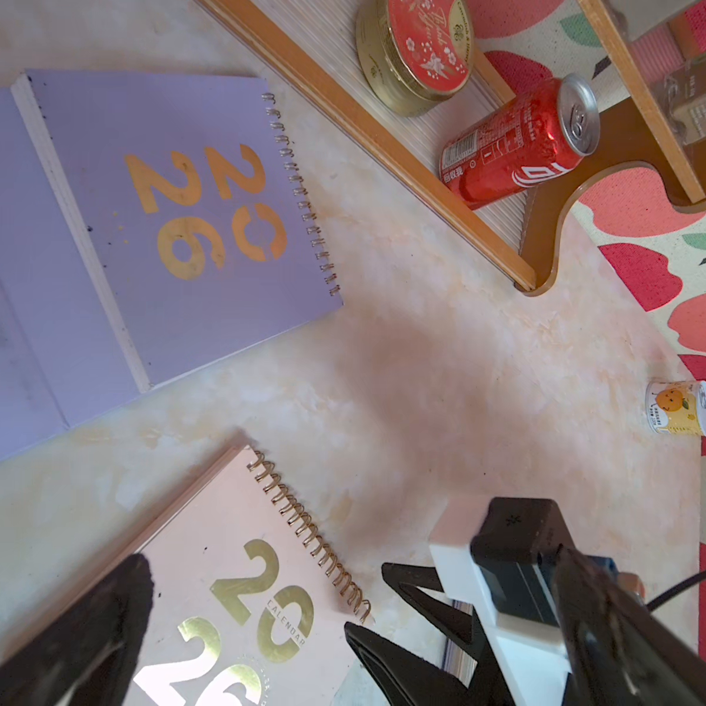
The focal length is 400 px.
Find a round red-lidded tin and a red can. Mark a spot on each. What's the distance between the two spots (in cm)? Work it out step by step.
Round red-lidded tin: pixel (413, 35), depth ≈ 30.3 cm
Red can: pixel (535, 138), depth ≈ 28.5 cm
Gap across the image ≈ 11.9 cm
Depth gap = 30.3 - 28.5 = 1.8 cm
Distance = sqrt(gap across the image^2 + depth gap^2) = sqrt(11.9^2 + 1.8^2) = 12.0 cm
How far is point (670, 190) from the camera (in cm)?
33.2
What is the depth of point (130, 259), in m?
0.203
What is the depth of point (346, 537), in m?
0.273
